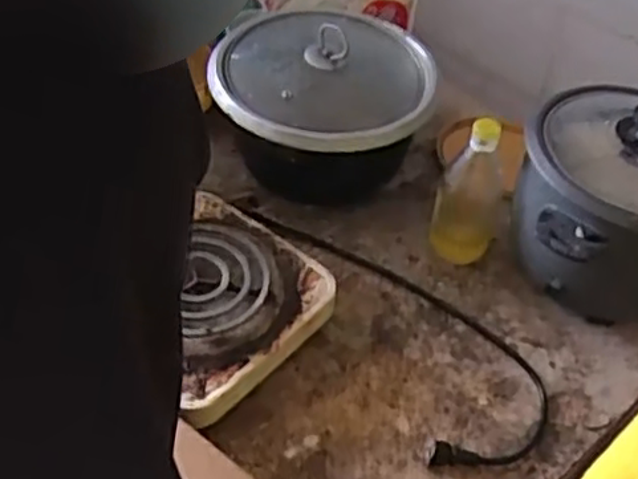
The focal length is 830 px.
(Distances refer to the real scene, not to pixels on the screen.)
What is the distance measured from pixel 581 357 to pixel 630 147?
21.5 cm

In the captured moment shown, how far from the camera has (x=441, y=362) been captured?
81.1cm

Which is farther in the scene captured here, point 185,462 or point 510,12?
point 510,12

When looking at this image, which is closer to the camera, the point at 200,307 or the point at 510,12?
the point at 200,307

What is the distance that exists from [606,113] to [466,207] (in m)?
0.173

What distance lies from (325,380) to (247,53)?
0.379m

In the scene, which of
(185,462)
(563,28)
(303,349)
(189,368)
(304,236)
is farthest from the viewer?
(563,28)

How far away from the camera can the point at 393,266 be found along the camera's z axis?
89.5 cm

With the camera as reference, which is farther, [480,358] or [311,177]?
[311,177]

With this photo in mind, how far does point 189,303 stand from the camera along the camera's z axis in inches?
29.87

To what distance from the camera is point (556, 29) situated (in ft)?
4.358

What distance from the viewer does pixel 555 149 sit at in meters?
0.793

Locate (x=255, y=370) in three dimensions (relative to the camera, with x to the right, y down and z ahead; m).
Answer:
(-0.056, 0.115, 0.736)

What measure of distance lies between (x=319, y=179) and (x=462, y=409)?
333 mm

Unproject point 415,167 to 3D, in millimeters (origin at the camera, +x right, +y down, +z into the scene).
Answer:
(120, -89, 1021)

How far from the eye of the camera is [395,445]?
0.748m

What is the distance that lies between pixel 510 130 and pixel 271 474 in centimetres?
56.2

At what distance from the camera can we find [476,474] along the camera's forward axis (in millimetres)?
725

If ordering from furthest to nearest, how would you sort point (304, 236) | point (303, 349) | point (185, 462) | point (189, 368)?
point (304, 236)
point (303, 349)
point (189, 368)
point (185, 462)

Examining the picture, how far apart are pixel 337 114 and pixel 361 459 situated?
355mm

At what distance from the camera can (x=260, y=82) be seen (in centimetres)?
88.1

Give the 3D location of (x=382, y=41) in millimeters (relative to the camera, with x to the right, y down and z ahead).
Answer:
(73, -228, 942)

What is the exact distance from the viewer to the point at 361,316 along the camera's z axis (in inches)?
33.43
